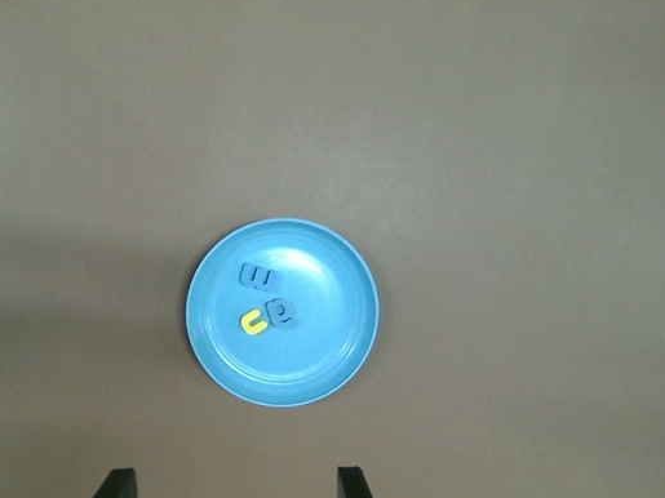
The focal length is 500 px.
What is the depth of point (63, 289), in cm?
52.5
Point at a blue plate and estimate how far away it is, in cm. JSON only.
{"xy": [283, 298], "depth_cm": 52.6}
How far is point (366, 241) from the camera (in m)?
0.526
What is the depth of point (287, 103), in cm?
50.0
